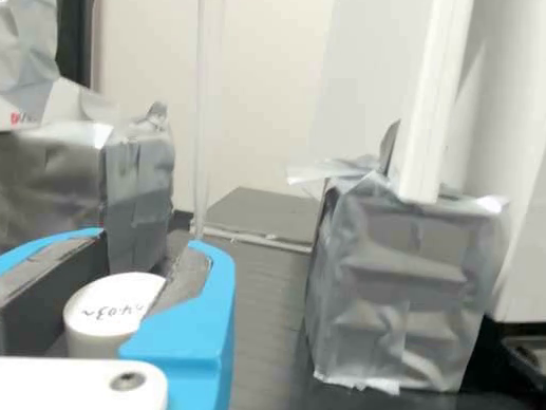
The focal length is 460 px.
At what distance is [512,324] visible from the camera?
28.7cm

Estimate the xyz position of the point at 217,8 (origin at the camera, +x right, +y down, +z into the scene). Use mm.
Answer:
(-31, -109, 261)

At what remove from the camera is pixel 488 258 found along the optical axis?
24.8cm

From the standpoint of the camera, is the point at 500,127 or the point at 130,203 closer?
the point at 500,127

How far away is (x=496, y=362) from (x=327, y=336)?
4.78 inches

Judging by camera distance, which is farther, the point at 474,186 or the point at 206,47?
the point at 474,186

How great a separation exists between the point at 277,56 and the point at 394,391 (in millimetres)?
896

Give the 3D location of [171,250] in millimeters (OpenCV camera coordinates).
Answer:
(-94, 43, 429)

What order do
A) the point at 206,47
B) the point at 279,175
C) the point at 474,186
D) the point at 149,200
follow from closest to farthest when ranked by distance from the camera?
1. the point at 206,47
2. the point at 474,186
3. the point at 149,200
4. the point at 279,175

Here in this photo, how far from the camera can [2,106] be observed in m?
0.288

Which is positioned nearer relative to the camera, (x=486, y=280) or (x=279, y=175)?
(x=486, y=280)

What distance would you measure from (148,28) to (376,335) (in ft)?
3.464

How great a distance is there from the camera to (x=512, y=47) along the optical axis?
0.276 metres

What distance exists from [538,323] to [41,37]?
37.0 cm

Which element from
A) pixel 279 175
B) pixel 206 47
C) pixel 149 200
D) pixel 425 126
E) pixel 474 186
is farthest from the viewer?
pixel 279 175

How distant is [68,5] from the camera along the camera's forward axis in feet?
3.583

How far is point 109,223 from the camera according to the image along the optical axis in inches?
11.92

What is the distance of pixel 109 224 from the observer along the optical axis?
30.3 centimetres

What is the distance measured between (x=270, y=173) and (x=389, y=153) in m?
0.810

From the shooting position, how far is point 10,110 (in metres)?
0.294

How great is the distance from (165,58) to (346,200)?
993 millimetres

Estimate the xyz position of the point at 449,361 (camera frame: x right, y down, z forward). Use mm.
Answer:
(101, 90, 264)

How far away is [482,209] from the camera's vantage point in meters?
0.244
